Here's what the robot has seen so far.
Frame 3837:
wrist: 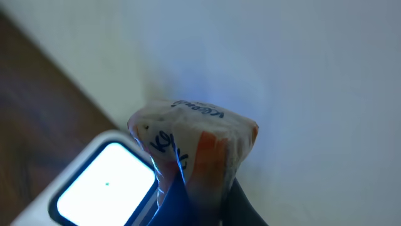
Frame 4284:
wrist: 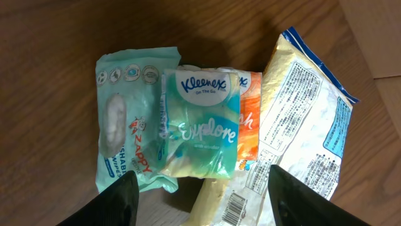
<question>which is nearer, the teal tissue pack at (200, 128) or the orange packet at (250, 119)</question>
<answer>The teal tissue pack</answer>
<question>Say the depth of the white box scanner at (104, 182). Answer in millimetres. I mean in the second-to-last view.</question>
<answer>196 mm</answer>
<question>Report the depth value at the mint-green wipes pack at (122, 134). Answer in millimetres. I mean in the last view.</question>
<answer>155 mm</answer>
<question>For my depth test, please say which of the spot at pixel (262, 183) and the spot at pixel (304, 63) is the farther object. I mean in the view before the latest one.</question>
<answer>The spot at pixel (262, 183)</answer>
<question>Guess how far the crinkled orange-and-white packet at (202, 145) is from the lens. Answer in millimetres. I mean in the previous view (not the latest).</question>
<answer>69 mm</answer>
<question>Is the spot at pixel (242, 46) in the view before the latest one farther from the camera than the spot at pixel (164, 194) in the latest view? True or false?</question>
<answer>False</answer>
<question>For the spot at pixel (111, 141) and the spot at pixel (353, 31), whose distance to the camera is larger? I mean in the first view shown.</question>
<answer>The spot at pixel (111, 141)</answer>
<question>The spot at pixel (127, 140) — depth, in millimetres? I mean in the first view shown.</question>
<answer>217 mm</answer>
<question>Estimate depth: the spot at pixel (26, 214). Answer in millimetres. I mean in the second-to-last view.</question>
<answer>168 mm</answer>
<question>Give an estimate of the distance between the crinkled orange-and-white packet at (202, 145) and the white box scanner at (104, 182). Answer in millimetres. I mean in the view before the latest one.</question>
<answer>168 mm</answer>
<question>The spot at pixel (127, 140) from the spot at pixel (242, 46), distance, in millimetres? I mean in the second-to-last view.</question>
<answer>150 mm</answer>
